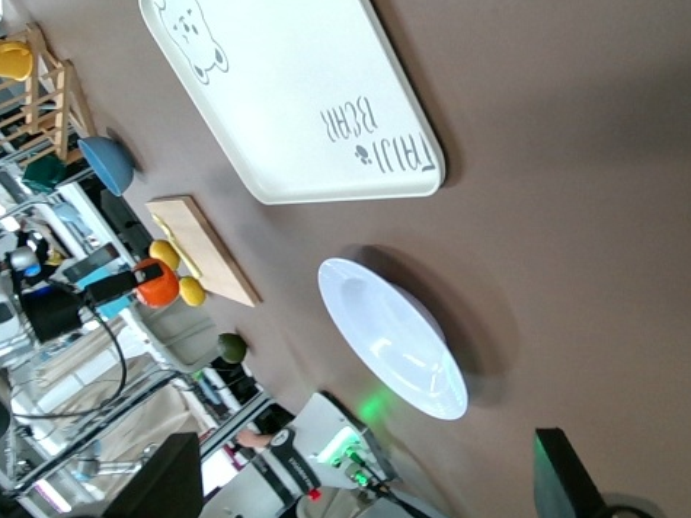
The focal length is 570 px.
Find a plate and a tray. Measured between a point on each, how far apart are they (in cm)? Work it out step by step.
Plate: at (390, 339), depth ≈ 67.6 cm
Tray: at (287, 41), depth ≈ 46.4 cm
Difference in the image plane ≈ 29.7 cm
Depth difference = 67.6 - 46.4 = 21.2 cm
Straight-line distance = √(difference in the image plane² + depth difference²) = √(29.7² + 21.2²) = 36.5 cm
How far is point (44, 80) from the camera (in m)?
1.127
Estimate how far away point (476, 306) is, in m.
0.503
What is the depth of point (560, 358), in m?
0.455
